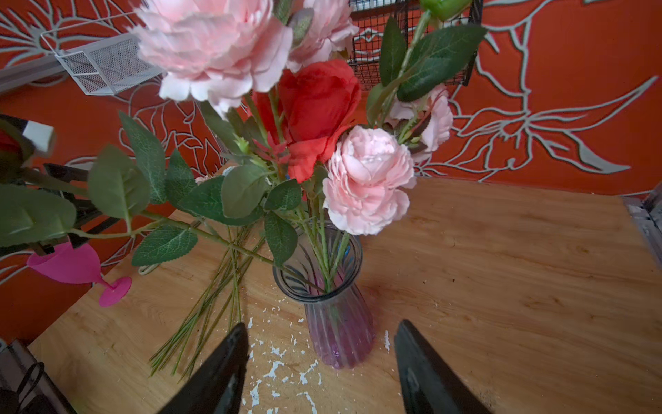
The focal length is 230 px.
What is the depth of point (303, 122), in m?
0.17
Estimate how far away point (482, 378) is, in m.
0.32
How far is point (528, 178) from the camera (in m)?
0.55
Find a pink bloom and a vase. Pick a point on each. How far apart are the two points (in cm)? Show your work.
Pink bloom: at (219, 43), depth ≈ 10.0 cm
Vase: at (341, 328), depth ≈ 29.8 cm
Difference across the image ≈ 22.8 cm
Depth difference = 29.8 − 10.0 = 19.8 cm
Total distance = √(difference across the image² + depth difference²) = √(22.8² + 19.8²) = 30.2 cm
